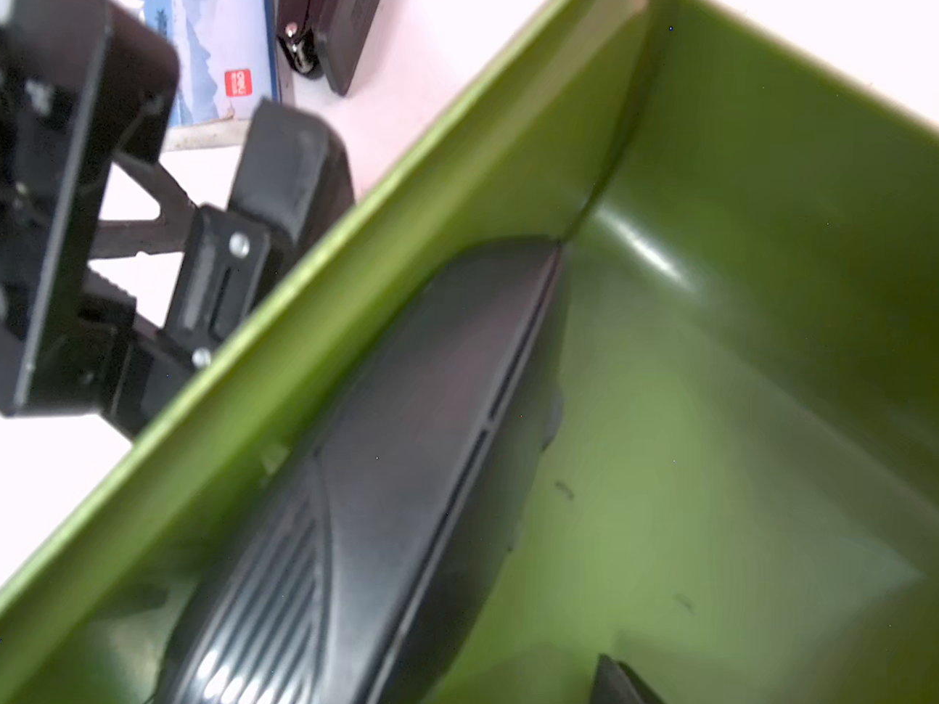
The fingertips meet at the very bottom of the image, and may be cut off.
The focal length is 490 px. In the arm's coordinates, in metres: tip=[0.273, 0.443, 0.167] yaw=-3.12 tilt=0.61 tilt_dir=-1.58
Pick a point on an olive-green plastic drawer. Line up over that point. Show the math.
Olive-green plastic drawer: at (804, 318)
Going straight down, the gripper lands at: (418, 568)
Offset right in the picture: about 0.091 m
Offset up in the picture: about 0.075 m
Picture right, in the arm's axes = (cos(yaw), sin(yaw)) = (cos(-3.12), sin(-3.12)) = (-1.000, -0.022)
Picture up, in the arm's axes = (-sin(yaw), cos(yaw)) = (0.022, -1.000)
Move = offset right * picture right + offset up * picture up = 0.091 * (-1.000, -0.022) + 0.075 * (0.022, -1.000) = (-0.089, -0.077) m
Target = tip + move = (0.273, 0.443) + (-0.089, -0.077) = (0.184, 0.366) m
Distance to move = sqrt((-0.089)^2 + (-0.077)^2) = 0.118 m
Lined up already (within 0.02 m)? 0.118 >= 0.02, so no
